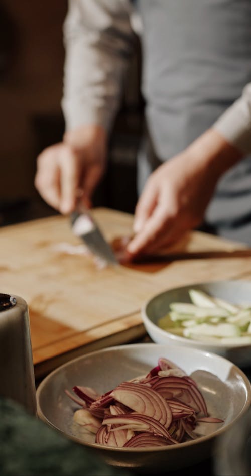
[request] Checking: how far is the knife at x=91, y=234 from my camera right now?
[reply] approximately 1199 mm
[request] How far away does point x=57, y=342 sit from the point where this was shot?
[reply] approximately 940 mm
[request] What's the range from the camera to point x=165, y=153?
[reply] approximately 1482 mm
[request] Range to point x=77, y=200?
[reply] approximately 1294 mm
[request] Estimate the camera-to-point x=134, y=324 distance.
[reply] approximately 974 mm
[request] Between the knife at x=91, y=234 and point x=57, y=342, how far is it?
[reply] approximately 285 mm
